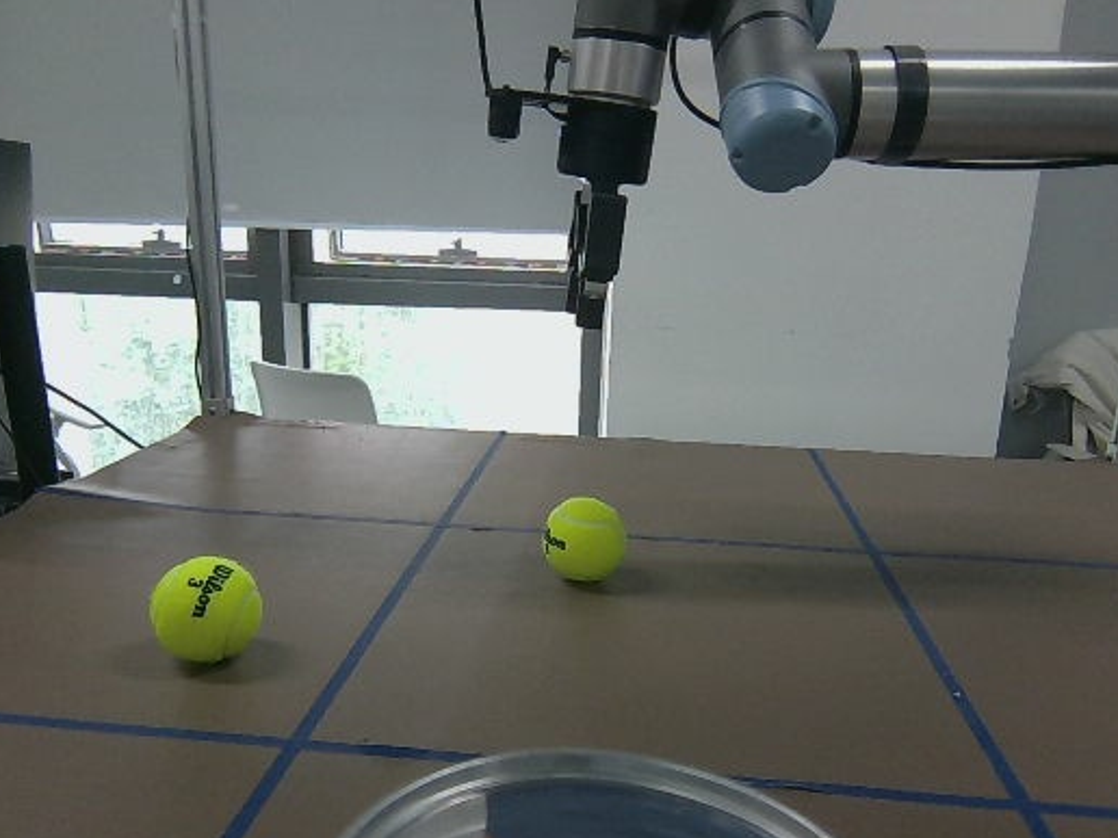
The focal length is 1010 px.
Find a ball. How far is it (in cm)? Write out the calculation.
Position in the image: (204, 600)
Opposite edges: (150, 610), (261, 610)
Size in pixels = 261 − 150 = 111 px
Actual size ≈ 6.7 cm
Depth = focal length × actual size / size in pixels = 1010 × 6.7 / 111 = 61.0 cm
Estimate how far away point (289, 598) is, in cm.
76.3
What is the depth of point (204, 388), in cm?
131.3
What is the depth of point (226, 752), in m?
0.555
